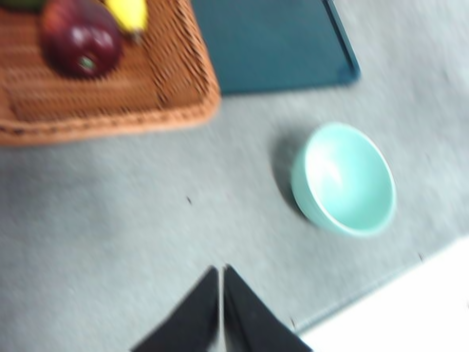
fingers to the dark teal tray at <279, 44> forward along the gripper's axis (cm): 39.1
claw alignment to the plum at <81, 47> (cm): left: 10.9 and up: 7.7
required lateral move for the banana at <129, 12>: left
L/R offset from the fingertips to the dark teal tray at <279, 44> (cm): right: 7.2
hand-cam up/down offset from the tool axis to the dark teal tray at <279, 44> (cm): up: 8.5
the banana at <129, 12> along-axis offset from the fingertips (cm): 25.0
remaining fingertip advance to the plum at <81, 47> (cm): 19.5
